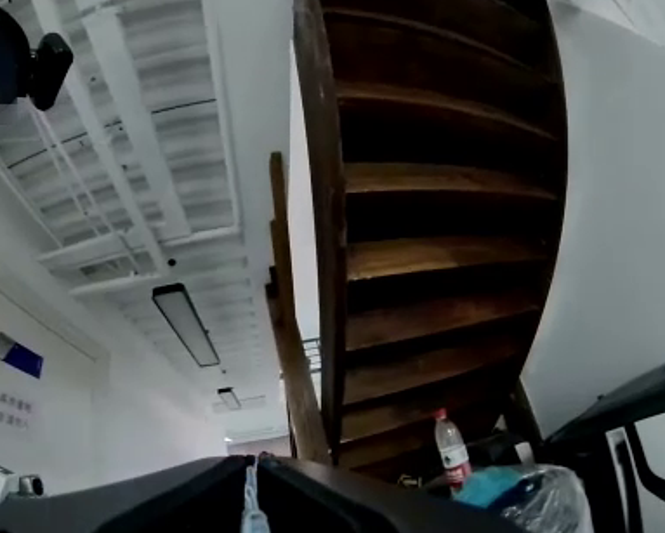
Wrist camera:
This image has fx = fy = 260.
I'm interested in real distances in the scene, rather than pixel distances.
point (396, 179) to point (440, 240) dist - 34.5 centimetres
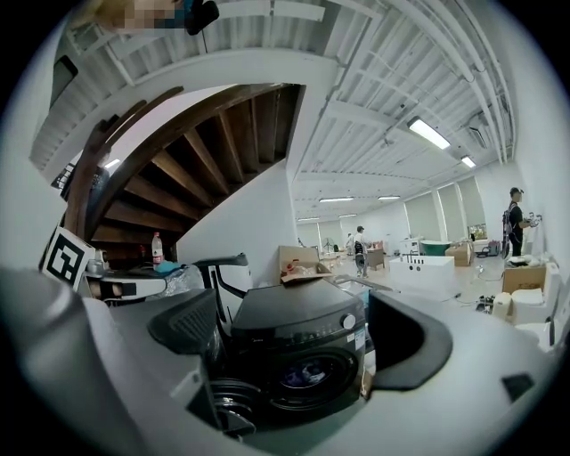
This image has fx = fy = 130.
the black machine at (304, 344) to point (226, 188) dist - 182.8 centimetres
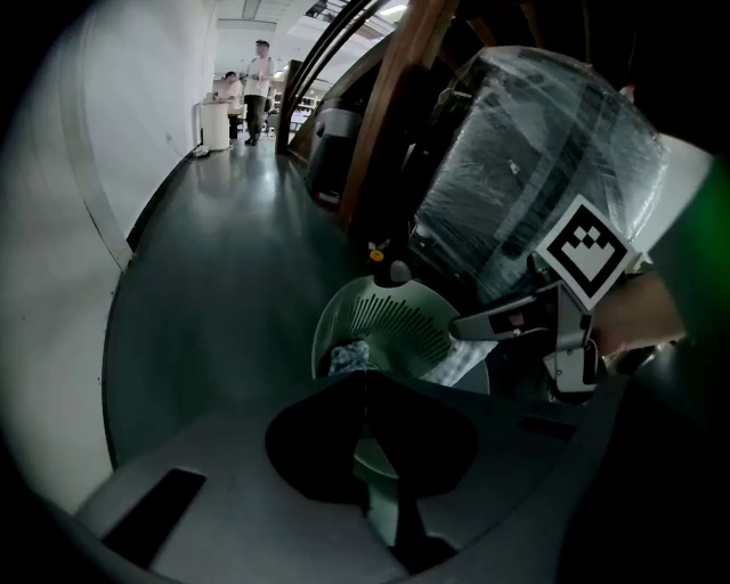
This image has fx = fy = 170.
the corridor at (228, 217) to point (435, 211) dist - 103.8 centimetres
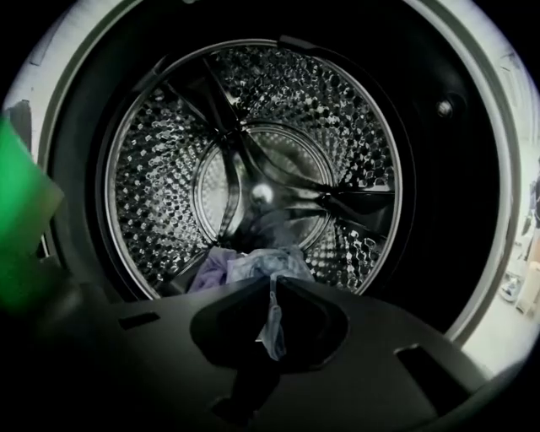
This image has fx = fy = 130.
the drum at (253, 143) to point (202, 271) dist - 44.1 centimetres
